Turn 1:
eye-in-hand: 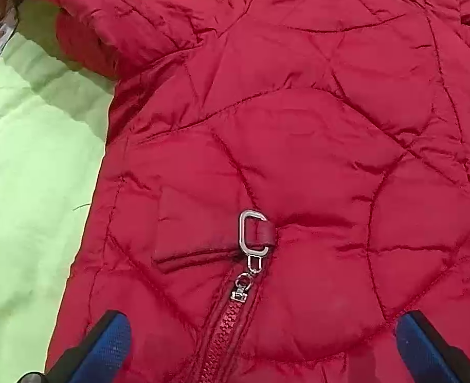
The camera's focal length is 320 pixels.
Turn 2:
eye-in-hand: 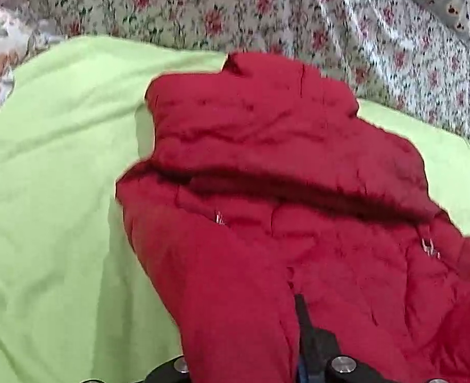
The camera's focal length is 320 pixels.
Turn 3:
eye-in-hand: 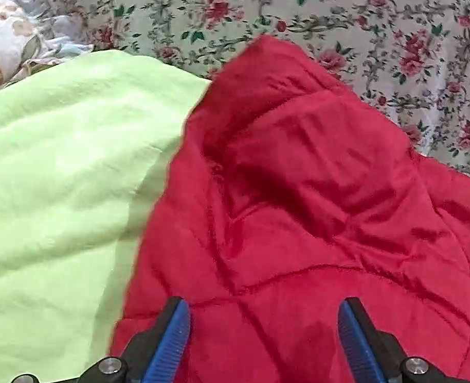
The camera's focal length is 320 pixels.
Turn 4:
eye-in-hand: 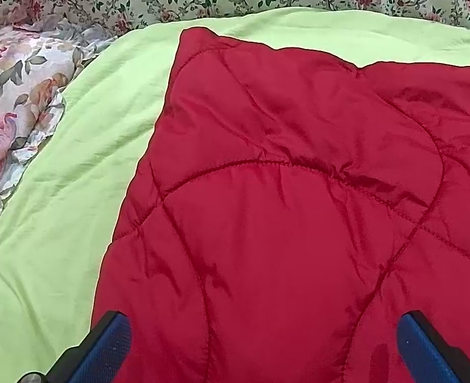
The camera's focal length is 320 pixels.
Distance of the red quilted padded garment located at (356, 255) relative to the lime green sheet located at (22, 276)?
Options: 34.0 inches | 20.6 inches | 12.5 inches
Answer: 12.5 inches
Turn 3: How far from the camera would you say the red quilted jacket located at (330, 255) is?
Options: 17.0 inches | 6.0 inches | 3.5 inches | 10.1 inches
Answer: 6.0 inches
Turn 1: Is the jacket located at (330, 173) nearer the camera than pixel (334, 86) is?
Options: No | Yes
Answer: Yes
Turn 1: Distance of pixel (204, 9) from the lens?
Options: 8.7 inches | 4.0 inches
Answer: 8.7 inches
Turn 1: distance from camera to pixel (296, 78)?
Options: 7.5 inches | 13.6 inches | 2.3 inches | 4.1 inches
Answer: 7.5 inches
